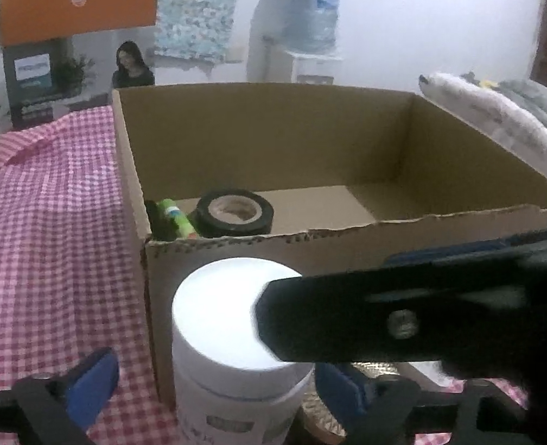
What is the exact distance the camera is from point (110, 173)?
40.3 centimetres

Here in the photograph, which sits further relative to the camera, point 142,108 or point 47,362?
point 142,108

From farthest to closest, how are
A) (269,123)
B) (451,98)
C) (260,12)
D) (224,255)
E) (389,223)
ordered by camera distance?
(260,12)
(451,98)
(269,123)
(389,223)
(224,255)

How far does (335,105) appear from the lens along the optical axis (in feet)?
1.269

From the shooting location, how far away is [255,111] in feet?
1.178

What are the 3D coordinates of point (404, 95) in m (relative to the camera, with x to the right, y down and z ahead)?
(0.141, -0.136, 0.408)

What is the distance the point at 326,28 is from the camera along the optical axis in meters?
1.704

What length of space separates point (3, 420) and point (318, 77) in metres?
1.898

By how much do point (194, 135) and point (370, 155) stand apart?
194 millimetres

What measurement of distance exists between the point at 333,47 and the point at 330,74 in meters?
0.134

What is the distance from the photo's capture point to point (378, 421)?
0.078 meters

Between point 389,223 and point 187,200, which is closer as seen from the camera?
point 389,223

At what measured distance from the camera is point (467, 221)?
0.200m

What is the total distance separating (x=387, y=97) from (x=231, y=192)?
19.2 centimetres

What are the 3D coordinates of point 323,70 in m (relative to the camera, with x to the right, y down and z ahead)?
(0.245, -0.704, 1.798)

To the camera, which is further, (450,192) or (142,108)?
(450,192)

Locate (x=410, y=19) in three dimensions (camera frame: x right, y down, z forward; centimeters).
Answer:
(80.1, -115.4, 202.8)

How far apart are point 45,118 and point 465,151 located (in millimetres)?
1074

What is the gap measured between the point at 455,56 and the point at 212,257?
267.4cm

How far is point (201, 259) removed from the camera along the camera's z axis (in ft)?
0.494

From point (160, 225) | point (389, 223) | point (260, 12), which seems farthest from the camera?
point (260, 12)

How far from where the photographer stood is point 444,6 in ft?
6.751

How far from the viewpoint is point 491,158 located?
33.1 cm
